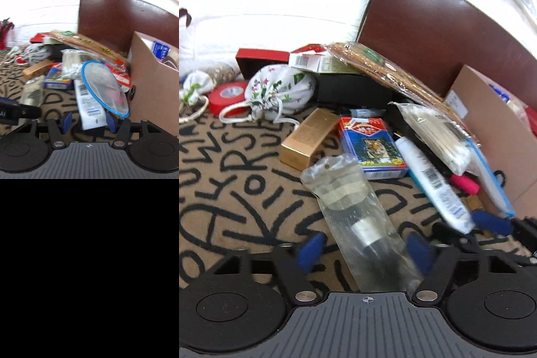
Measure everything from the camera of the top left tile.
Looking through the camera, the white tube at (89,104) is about 172 mm away.
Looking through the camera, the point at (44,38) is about 240 mm away.
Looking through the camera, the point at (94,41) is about 252 mm away.
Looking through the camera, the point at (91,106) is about 170 mm away.
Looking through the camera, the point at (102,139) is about 138 mm away.
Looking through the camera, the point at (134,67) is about 183 mm away.
